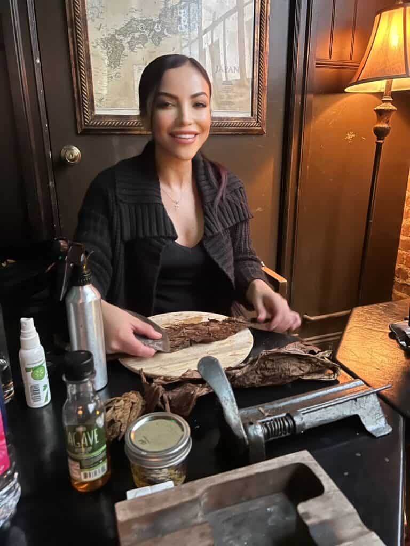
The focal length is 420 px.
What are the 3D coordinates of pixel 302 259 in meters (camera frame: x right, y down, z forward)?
(0.51, -0.07, 2.17)

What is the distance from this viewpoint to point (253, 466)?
0.50 m

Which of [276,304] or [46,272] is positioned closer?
[46,272]

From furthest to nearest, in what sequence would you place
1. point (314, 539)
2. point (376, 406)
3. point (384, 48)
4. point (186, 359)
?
1. point (384, 48)
2. point (186, 359)
3. point (376, 406)
4. point (314, 539)

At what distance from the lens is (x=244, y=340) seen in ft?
3.11

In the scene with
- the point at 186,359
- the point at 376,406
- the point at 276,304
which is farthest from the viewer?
the point at 276,304

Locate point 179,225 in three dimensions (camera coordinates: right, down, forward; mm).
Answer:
(-83, -153, 1345)

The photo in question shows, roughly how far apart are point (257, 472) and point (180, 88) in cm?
115

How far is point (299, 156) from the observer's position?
77.7 inches

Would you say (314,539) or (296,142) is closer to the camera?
(314,539)

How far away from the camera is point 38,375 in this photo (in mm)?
721

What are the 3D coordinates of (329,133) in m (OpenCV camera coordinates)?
(0.59, -0.67, 2.02)

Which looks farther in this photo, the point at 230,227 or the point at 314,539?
the point at 230,227

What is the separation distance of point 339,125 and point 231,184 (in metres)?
0.90

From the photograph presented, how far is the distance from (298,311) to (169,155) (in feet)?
4.11

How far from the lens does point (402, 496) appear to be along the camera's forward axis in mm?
565

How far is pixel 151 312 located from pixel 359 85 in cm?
139

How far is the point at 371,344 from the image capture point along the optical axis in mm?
1087

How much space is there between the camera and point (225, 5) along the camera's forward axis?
5.51 ft

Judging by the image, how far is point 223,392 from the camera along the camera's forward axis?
0.61 meters

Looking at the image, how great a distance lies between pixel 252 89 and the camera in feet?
5.98

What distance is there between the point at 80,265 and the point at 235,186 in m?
0.85

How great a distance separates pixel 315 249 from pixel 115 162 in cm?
111
